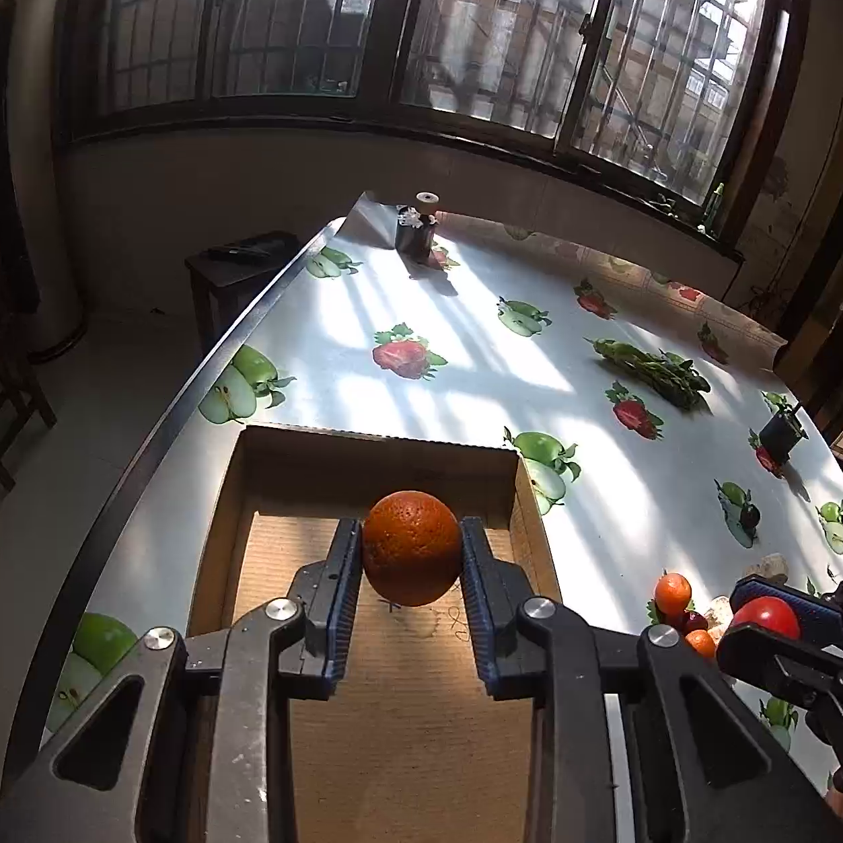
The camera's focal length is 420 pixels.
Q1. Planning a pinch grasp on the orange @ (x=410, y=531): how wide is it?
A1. 27 millimetres

